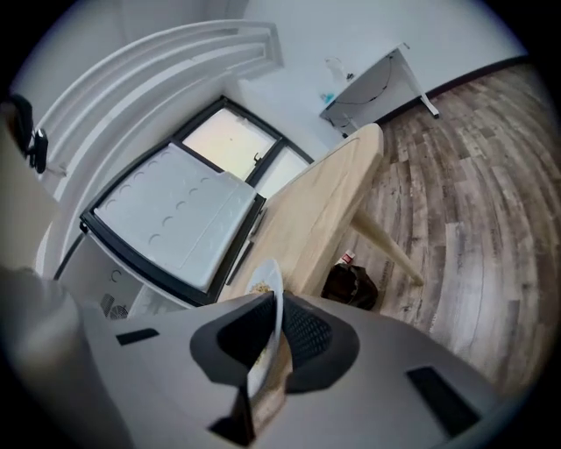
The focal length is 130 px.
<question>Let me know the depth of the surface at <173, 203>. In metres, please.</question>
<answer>The depth is 0.315 m.</answer>
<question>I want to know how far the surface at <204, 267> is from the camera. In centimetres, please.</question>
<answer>Somewhere near 30.9 cm.</answer>
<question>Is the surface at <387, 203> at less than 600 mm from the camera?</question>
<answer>No</answer>
